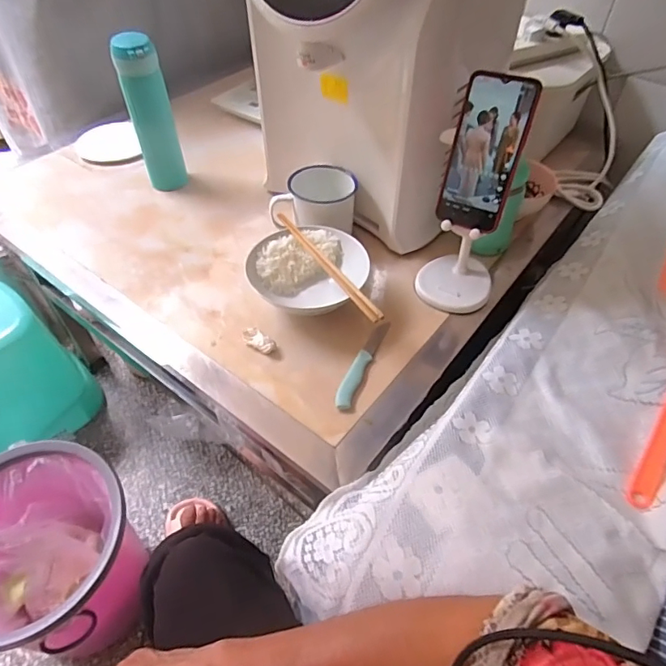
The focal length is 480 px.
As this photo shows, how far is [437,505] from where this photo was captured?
42.2 centimetres

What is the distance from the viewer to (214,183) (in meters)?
0.837

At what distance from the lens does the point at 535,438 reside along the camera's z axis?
19.03 inches

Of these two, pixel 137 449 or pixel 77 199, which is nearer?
pixel 77 199

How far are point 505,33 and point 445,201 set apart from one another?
229mm

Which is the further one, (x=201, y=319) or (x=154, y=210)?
(x=154, y=210)

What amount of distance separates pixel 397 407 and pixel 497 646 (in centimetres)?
29.0

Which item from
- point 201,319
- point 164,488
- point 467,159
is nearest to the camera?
point 467,159

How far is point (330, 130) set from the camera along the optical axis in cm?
66.0

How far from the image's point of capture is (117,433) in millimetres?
1099

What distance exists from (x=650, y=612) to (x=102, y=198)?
2.964 feet

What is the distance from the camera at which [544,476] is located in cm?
44.9

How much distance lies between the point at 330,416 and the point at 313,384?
0.047m

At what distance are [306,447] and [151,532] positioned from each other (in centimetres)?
63.2

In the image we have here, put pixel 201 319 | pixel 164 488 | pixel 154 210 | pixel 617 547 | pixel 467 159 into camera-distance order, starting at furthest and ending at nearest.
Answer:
pixel 164 488 > pixel 154 210 > pixel 201 319 > pixel 467 159 > pixel 617 547

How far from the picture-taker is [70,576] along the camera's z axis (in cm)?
72.2

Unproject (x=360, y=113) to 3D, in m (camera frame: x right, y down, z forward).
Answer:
(0.035, -0.281, 0.611)

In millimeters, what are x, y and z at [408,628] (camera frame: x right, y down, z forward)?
(54, 211, 340)

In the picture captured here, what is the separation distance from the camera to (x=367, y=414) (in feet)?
1.707

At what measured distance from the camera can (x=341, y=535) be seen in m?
0.420

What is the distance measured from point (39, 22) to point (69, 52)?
0.068 m

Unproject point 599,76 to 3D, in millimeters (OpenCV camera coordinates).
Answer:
(416, -400, 743)

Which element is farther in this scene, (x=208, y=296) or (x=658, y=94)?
(x=658, y=94)
